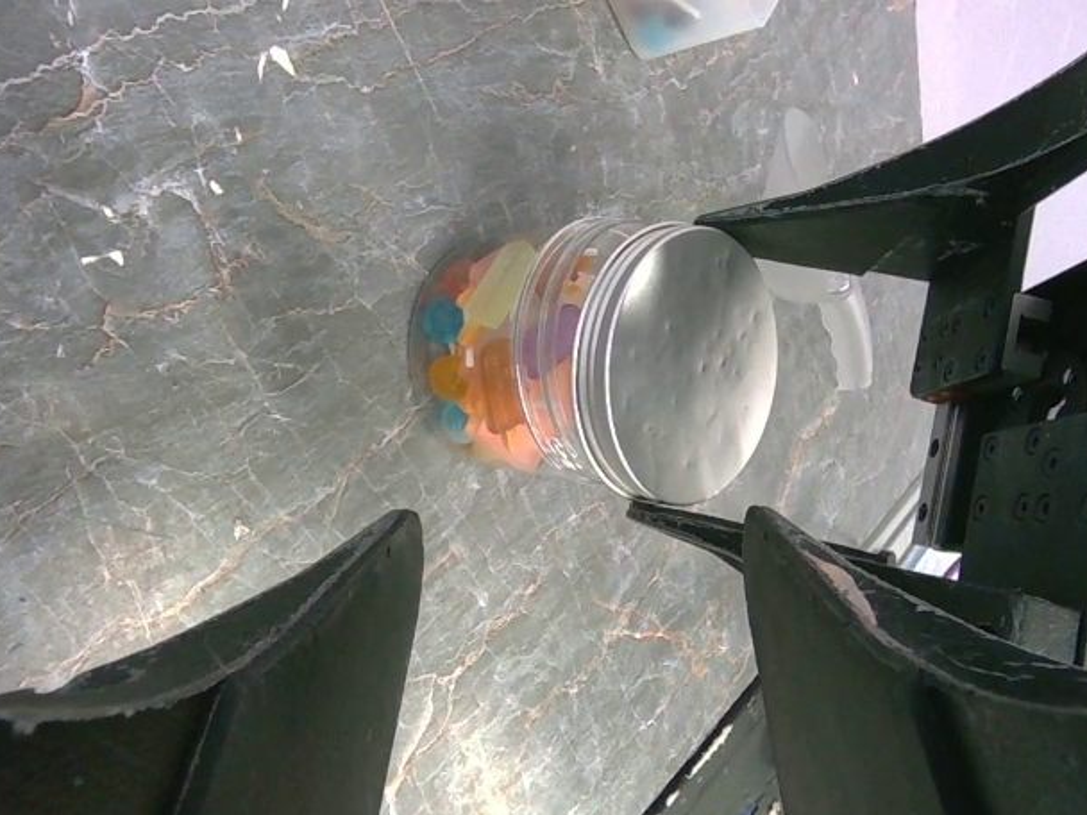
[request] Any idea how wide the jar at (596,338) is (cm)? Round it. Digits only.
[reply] 8
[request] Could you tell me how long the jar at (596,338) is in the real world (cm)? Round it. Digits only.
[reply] 12
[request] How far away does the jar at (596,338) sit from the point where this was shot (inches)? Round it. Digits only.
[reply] 8
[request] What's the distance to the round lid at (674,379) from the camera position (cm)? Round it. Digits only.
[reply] 22
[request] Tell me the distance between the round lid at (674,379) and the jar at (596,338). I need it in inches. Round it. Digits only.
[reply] 1
